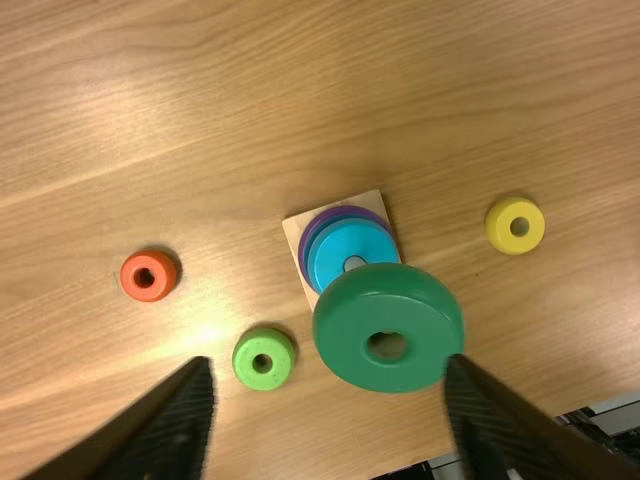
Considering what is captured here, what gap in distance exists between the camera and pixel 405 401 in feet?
1.189

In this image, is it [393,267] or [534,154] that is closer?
[393,267]

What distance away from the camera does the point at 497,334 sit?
360mm

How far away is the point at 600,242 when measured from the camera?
356 mm

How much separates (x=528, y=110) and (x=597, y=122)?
0.065m

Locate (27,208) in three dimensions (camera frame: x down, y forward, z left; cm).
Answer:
(-2.5, 32.4, 24.8)

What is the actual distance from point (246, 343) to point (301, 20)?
0.890ft

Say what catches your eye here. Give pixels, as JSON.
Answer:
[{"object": "purple ring", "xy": [342, 212]}, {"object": "light blue ring", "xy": [340, 243]}, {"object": "peg", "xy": [353, 263]}]

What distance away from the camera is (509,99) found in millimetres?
336

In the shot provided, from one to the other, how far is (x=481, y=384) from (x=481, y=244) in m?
0.302

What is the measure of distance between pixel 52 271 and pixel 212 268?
136mm

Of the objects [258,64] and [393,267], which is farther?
[258,64]

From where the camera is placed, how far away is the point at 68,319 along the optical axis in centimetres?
33.7

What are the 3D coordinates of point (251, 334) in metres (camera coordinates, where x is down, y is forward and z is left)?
(0.083, 0.334, 0.061)

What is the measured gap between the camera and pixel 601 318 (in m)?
0.364

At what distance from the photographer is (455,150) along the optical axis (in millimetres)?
339

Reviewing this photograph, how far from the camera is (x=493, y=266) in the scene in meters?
0.353

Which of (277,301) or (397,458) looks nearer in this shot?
(277,301)
